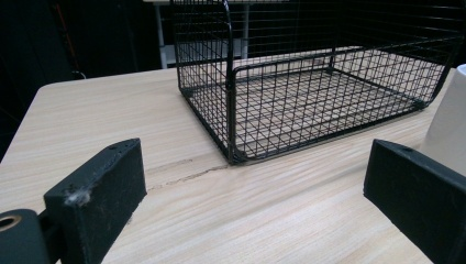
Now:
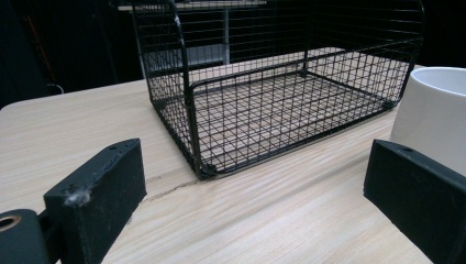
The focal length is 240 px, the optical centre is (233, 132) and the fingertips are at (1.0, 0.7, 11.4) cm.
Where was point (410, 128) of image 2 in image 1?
[449, 129]
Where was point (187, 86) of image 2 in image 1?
[230, 69]
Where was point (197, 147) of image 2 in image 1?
[233, 132]
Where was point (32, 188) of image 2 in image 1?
[62, 164]
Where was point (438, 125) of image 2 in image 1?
out of view
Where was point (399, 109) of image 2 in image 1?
[438, 108]
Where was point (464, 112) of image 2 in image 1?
out of view
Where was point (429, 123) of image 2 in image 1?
out of view
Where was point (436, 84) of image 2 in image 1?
out of view
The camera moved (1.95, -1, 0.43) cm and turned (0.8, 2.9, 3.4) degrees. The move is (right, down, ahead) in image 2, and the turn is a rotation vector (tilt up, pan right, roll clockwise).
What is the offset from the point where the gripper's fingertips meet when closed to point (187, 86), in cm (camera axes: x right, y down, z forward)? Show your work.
In image 1: (230, 69)
Lens distortion: small
With the camera's turn undone = (230, 69) rotated by (-0.8, -2.9, -3.4) degrees = (214, 73)
Parallax in x = 214 - 187 = 27 px
Pixels from centre = 214 - 233 = -19 px
Depth = (focal length * move right - pixels from centre * move ahead) / parallax = (240 * 1.95 - (-19) * 0.43) / 27 = (468 - (-8.17)) / 27 = 476.17 / 27 = 17.6 cm
Right of the camera = (x - centre x) * depth / focal length = (187 - 233) * 17.6 / 240 = -3.4 cm
Down from the camera = (y - centre y) * depth / focal length = (86 - 132) * 17.6 / 240 = -3.4 cm
Offset = (right, down, depth) - fingertips = (-3.4, -3.4, 17.6) - (1.0, 0.7, 11.4) = (-4.4, -4.1, 6.2) cm
Would the fingertips close on that exact spot? no
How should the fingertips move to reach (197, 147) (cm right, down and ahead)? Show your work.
In image 1: (233, 132)
Lens distortion: small
With the camera's turn undone = (233, 132) rotated by (-0.8, -2.9, -3.4) degrees = (221, 136)
Parallax in x = 221 - 197 = 24 px
Pixels from centre = 221 - 233 = -12 px
Depth = (focal length * move right - pixels from centre * move ahead) / parallax = (240 * 1.95 - (-12) * 0.43) / 24 = (468 - (-5.16)) / 24 = 473.16 / 24 = 19.7 cm
Right of the camera = (x - centre x) * depth / focal length = (197 - 233) * 19.7 / 240 = -3.0 cm
Down from the camera = (y - centre y) * depth / focal length = (147 - 132) * 19.7 / 240 = 1.2 cm
Offset = (right, down, depth) - fingertips = (-3.0, 1.2, 19.7) - (1.0, 0.7, 11.4) = (-4.0, 0.5, 8.3) cm
Would the fingertips close on that exact spot? no
